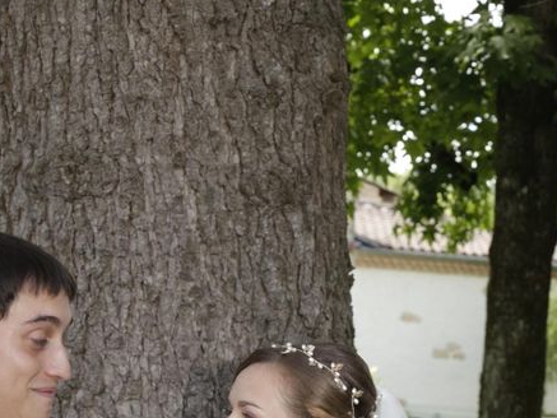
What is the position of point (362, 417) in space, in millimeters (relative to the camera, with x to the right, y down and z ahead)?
(226, 559, 3553)

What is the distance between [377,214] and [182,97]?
100 feet

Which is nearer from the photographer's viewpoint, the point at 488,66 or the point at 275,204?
the point at 275,204

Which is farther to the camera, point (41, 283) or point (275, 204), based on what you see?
point (275, 204)

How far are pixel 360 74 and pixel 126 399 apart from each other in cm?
947

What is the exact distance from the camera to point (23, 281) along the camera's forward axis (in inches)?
101

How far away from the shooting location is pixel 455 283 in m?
31.9

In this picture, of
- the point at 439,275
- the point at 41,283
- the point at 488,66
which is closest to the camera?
the point at 41,283

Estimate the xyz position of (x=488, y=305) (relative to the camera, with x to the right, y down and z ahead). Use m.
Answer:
(1.58, 0.72, 9.98)

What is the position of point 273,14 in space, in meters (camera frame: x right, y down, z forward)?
(-0.01, -0.51, 3.44)

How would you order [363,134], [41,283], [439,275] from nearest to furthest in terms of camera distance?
1. [41,283]
2. [363,134]
3. [439,275]

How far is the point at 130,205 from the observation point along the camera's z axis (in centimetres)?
330

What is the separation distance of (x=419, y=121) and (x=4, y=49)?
9.27 metres

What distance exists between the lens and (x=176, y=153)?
332cm

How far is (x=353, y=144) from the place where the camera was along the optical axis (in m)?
12.4

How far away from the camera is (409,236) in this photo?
14.8 meters

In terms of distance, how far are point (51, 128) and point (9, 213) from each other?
9.9 inches

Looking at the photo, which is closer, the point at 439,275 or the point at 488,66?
the point at 488,66

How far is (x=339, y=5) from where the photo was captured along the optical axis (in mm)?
3657

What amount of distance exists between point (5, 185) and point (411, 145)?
9.59 m

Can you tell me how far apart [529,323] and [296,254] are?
22.0ft

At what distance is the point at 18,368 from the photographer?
8.40 ft

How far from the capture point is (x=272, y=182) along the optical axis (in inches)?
134
